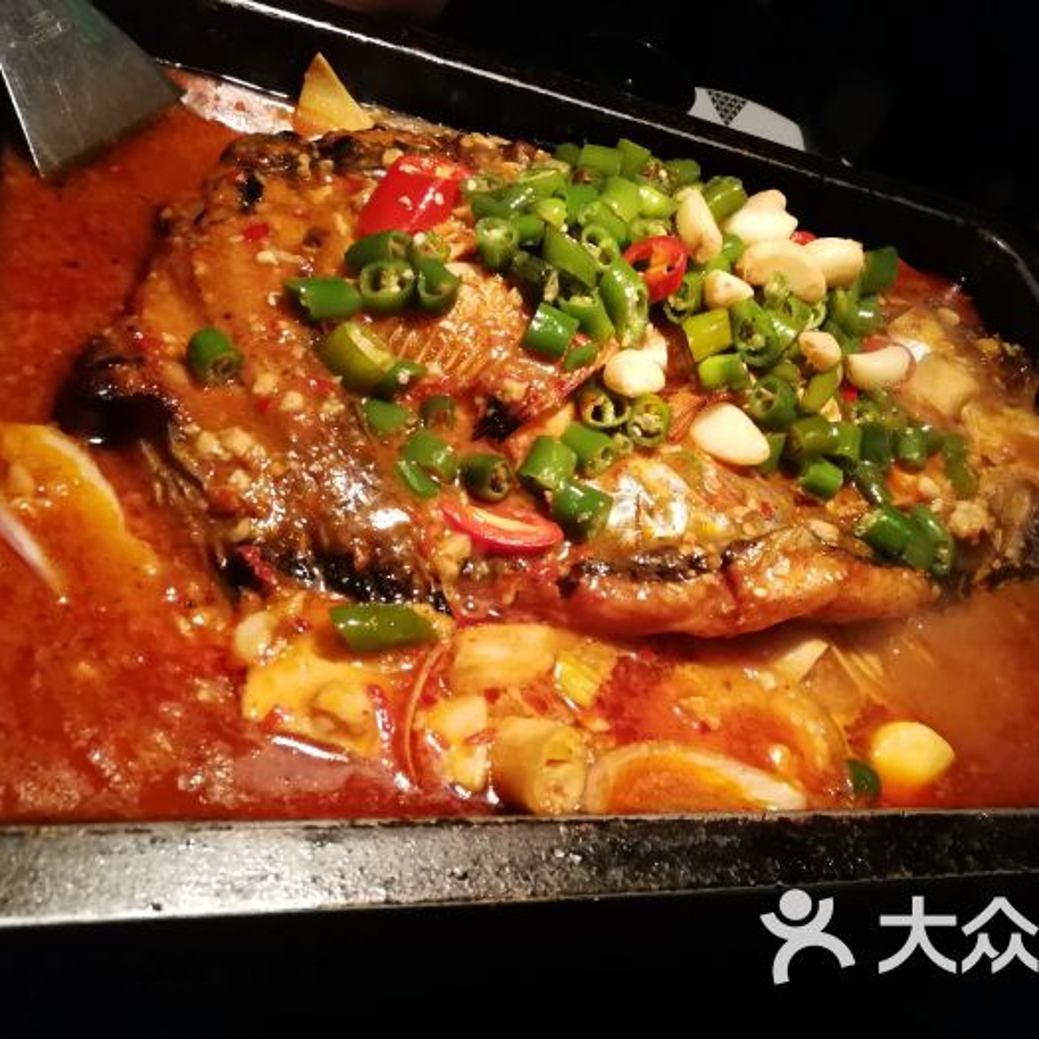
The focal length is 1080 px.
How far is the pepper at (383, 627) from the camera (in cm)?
23.9
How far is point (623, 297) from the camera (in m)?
0.30
